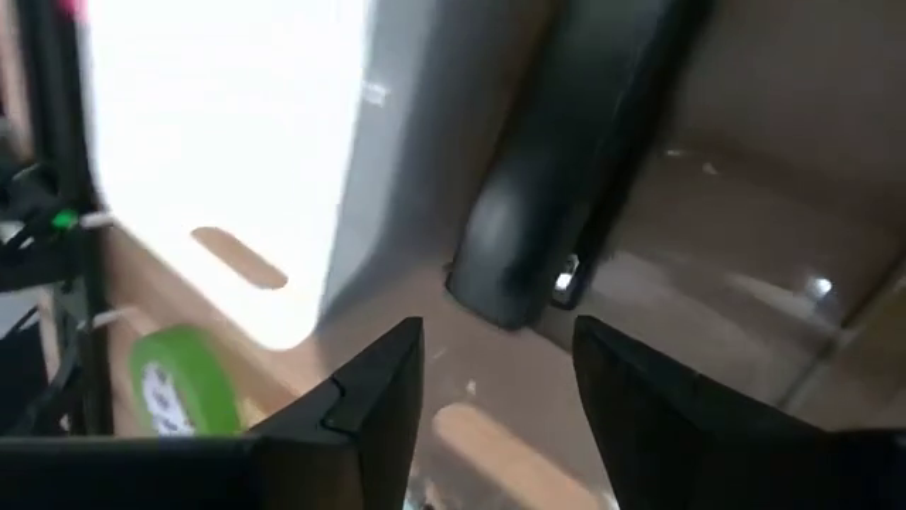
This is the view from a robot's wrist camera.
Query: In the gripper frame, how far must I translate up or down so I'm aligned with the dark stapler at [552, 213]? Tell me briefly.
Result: Shift 22 millimetres up to line up.
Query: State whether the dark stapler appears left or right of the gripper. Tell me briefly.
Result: Right, that's it.
